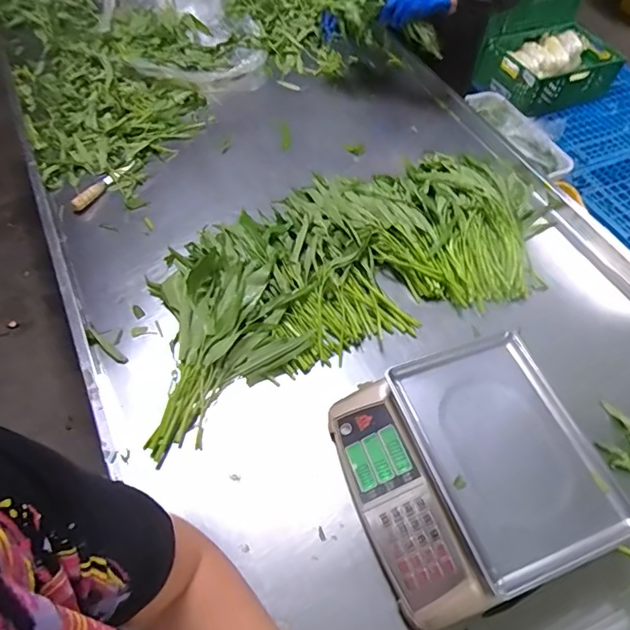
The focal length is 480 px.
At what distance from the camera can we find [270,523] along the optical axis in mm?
665

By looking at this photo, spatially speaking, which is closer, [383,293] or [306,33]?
[383,293]

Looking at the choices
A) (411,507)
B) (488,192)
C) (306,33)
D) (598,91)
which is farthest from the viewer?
(598,91)

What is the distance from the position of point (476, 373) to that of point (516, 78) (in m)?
1.700

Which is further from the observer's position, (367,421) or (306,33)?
(306,33)

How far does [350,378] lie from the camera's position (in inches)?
31.05

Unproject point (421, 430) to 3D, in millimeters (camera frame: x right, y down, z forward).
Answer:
(145, 157, 655)

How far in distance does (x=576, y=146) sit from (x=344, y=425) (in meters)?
1.616

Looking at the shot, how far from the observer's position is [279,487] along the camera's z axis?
2.276ft

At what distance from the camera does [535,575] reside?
21.76 inches

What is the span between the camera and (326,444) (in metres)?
0.727

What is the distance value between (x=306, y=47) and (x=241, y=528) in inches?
47.46

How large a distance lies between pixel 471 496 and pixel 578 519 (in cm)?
12.6

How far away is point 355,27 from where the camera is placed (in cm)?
113.4

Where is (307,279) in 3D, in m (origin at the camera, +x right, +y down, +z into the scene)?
(-0.013, -0.061, 0.828)

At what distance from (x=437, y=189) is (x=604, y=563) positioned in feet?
2.189

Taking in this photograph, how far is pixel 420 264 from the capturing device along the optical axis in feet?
2.824

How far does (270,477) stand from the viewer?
0.702m

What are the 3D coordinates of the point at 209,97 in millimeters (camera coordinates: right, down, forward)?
(-256, -526, 1162)

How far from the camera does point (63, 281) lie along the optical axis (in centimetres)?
81.7

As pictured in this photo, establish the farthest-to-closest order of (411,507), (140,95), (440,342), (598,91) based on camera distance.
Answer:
(598,91)
(140,95)
(440,342)
(411,507)

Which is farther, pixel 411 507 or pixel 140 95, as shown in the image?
pixel 140 95

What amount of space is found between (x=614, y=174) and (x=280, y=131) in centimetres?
133.6
